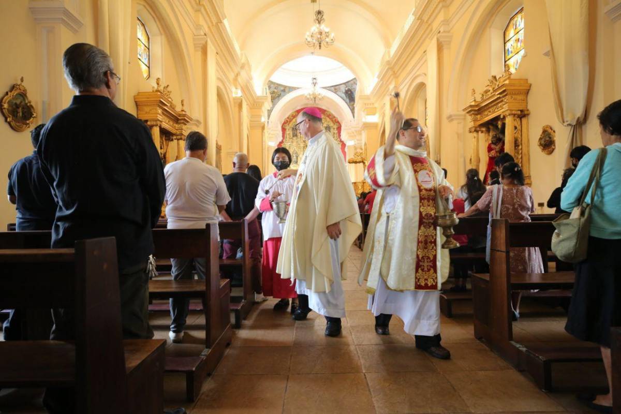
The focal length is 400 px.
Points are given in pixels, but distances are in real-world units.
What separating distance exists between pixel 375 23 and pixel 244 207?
45.7 feet

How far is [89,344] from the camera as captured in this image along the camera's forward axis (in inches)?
46.5

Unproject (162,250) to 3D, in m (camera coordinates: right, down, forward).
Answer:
(-1.08, 0.32, 2.94)

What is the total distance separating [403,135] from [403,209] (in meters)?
0.63

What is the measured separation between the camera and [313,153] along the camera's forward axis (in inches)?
141

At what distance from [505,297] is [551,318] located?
1539 millimetres

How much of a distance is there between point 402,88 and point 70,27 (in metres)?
12.1

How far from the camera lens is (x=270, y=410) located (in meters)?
2.19

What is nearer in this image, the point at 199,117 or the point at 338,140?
the point at 199,117

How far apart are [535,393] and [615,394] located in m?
0.86

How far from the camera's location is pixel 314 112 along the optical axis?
375 centimetres

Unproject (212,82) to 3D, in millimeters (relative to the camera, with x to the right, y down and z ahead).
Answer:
(-2817, -3575, 11547)

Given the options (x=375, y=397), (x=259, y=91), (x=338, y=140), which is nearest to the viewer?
(x=375, y=397)

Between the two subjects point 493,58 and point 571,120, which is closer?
point 571,120

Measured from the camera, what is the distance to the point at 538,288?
2.92 metres

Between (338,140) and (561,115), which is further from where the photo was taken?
(338,140)

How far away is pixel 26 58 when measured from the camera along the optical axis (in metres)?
4.83

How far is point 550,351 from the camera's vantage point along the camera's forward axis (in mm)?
2461

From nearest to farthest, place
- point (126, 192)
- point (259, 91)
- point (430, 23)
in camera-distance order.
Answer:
point (126, 192)
point (430, 23)
point (259, 91)

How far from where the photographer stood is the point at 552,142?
22.6 ft

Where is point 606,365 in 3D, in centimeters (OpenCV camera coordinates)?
(154, 82, 209)

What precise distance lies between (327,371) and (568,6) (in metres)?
5.90

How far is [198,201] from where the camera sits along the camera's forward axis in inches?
139
